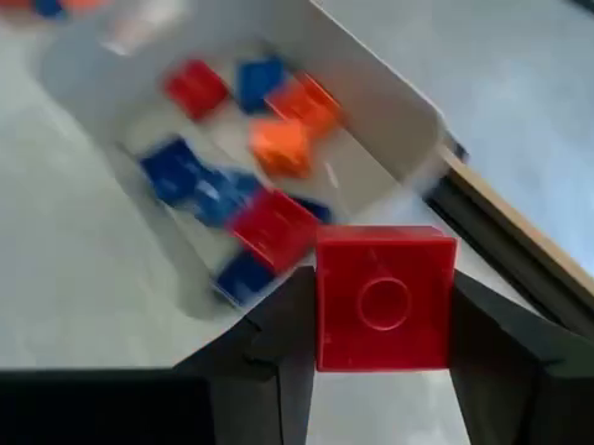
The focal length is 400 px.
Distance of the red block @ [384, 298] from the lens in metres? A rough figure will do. The range from the camera to the red block @ [384, 298] is 0.09 m.
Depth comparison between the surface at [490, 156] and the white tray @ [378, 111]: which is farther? Of the two, the surface at [490, 156] and the white tray @ [378, 111], the farther is the surface at [490, 156].
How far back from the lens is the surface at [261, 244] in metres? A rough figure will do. The distance from the camera to the surface at [261, 244] comes out to 0.19 m.
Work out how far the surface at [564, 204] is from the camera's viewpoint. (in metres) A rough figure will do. The camera is separated from the surface at [564, 204] by 1.02 m.
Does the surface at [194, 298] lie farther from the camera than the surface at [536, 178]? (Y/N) N.
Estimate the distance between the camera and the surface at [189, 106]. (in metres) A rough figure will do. The camera is separated from the surface at [189, 106] by 0.27 m.
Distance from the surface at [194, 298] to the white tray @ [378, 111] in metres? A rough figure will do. The real-world distance between the white tray @ [378, 111] and the surface at [194, 298] is approximately 0.15 m.
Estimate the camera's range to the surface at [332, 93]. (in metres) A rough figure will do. The estimated depth of the surface at [332, 93] from the camera is 0.25 m.
